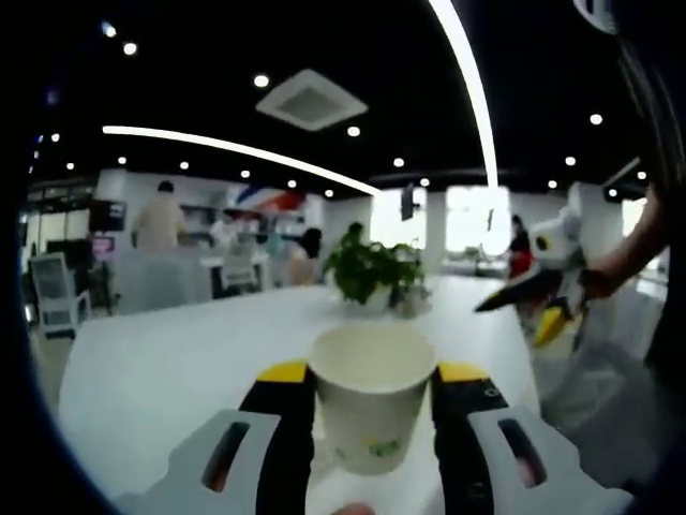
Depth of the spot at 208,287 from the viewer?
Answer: Approximately 90.8 in
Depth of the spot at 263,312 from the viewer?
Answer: Approximately 32.1 in
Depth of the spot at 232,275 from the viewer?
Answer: Approximately 98.9 in
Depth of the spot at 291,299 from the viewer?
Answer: Approximately 40.9 in
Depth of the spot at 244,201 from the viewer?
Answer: Approximately 193.4 in
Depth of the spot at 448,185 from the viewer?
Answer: Approximately 207.6 in
